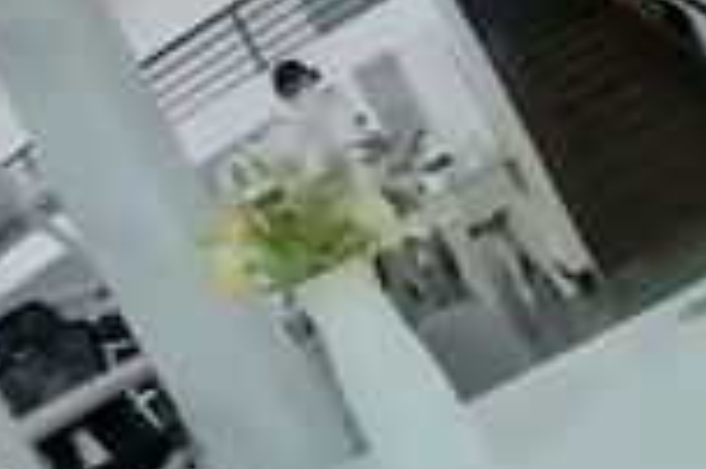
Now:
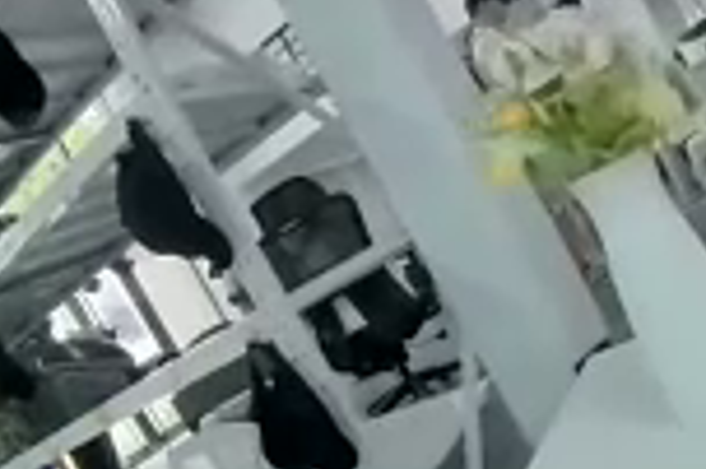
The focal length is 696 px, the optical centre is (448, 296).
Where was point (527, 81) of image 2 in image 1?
[247, 191]
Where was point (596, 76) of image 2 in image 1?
[313, 186]
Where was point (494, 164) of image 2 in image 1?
[216, 272]
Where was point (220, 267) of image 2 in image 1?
out of view
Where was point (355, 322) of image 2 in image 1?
[96, 456]
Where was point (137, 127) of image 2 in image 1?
out of view
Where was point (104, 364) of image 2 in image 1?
out of view
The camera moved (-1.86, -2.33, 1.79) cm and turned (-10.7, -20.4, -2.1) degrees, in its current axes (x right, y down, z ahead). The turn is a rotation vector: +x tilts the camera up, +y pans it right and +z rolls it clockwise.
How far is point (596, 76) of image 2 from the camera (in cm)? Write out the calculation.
In image 1: (313, 186)
Lens distortion: too large to triangulate
Depth ≈ 50.1 cm
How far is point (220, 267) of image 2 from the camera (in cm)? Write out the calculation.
In image 1: out of view, so can't triangulate
Depth ≈ 107.7 cm
